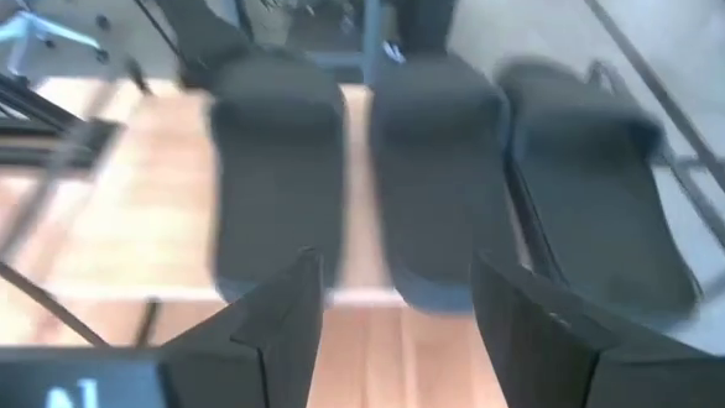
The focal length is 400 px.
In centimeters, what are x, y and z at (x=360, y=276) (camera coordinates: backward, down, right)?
(-23.9, 4.3, -0.1)

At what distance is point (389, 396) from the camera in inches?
13.08

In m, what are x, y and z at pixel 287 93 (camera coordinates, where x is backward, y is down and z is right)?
(-0.291, -0.080, -0.054)

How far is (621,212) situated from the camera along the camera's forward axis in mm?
241

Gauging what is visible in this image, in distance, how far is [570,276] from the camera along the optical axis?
21.2 cm

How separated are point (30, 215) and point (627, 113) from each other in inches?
15.11

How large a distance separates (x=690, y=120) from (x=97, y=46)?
119.80 inches

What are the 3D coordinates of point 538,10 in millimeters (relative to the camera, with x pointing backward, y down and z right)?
(-2446, -1169, 1063)

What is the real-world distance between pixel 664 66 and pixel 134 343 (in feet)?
8.610

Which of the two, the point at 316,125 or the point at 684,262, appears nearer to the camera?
the point at 684,262

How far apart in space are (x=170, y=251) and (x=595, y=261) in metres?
0.251

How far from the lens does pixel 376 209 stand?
0.890 ft

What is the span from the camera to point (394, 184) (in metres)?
0.252

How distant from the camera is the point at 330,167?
0.265 meters

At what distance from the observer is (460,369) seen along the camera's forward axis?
0.347 meters

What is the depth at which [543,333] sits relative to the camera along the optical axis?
6.9 centimetres

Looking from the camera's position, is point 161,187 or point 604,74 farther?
point 604,74

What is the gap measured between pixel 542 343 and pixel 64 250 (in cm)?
28.4

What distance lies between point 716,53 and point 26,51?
376.3 centimetres

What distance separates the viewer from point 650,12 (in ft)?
8.039

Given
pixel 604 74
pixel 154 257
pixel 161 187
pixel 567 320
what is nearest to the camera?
pixel 567 320

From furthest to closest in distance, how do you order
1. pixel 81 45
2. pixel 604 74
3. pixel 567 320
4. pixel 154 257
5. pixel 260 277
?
pixel 81 45 → pixel 604 74 → pixel 154 257 → pixel 260 277 → pixel 567 320

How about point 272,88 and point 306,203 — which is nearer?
point 306,203
